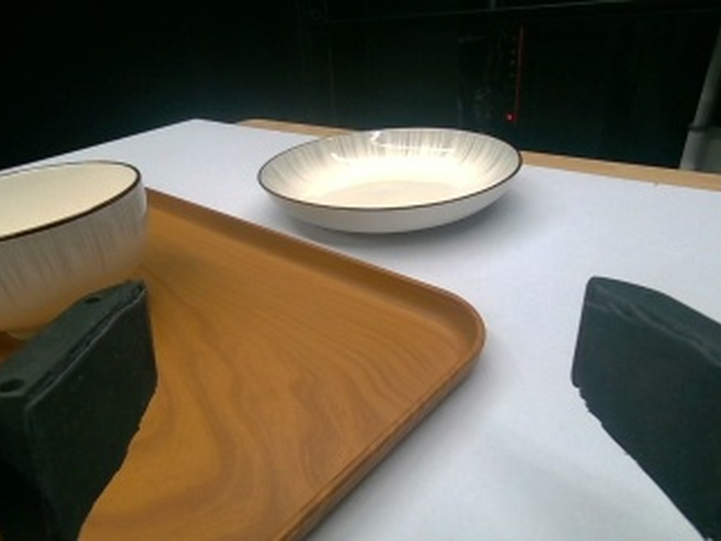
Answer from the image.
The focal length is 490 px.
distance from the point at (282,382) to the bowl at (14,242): 118 mm
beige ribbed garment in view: no
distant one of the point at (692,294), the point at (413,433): the point at (692,294)
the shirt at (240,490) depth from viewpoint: not in the image
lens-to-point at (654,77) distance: 1502 mm
